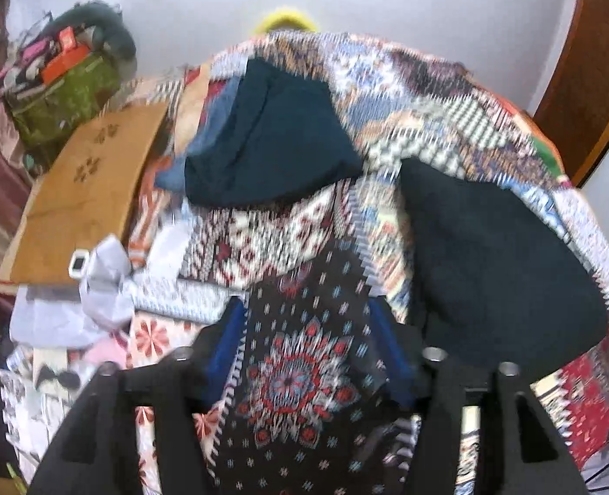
[request] please estimate depth for point 96,272
Report lengths in mm.
[reply] 282 mm
[request] hey which is further back, point 495,253 or point 96,279
[reply] point 96,279
[request] With point 449,382 as zero, what's the depth of point 255,445 (mm)?
[reply] 83 mm
[request] How far away does point 367,414 sit from the point where this was shot (mm)?
[reply] 134 mm
[request] Find out if point 154,281 is farther than 600 mm from the camera
True or false?
[reply] false
